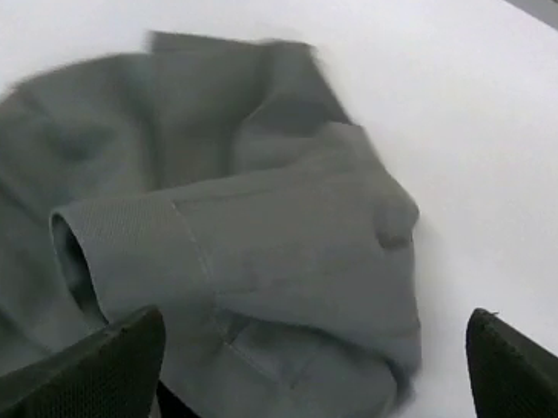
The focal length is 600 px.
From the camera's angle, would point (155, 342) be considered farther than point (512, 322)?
No

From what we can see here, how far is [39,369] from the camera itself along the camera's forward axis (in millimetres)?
105

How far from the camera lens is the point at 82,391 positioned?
104mm

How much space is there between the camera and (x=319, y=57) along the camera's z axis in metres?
0.410

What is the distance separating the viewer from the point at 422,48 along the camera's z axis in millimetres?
413

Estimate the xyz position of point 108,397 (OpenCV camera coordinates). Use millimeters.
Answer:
(-32, 36, 115)

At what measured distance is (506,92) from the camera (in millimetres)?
410

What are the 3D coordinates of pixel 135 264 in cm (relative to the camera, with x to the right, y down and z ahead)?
(-6.0, 2.4, 26.2)

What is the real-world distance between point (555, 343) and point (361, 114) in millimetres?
202

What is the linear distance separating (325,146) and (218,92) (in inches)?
2.78

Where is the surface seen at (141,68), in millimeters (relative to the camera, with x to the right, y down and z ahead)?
(-79, -82, 364)

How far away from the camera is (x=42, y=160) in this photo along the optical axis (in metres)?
0.344

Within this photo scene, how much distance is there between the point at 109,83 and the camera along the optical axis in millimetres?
357

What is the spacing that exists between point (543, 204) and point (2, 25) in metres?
0.375

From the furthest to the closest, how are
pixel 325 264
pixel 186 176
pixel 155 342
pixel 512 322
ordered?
1. pixel 512 322
2. pixel 186 176
3. pixel 325 264
4. pixel 155 342

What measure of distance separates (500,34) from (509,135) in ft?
0.241

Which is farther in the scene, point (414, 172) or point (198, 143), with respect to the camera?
point (414, 172)

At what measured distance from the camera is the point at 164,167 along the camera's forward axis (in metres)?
0.340

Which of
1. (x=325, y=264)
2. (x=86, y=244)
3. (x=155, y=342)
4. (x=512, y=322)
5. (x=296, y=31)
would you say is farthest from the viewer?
(x=296, y=31)

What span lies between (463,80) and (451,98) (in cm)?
1.6

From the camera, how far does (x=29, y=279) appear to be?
12.67 inches

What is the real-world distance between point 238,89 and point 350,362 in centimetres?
17.3

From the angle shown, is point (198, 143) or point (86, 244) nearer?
point (86, 244)
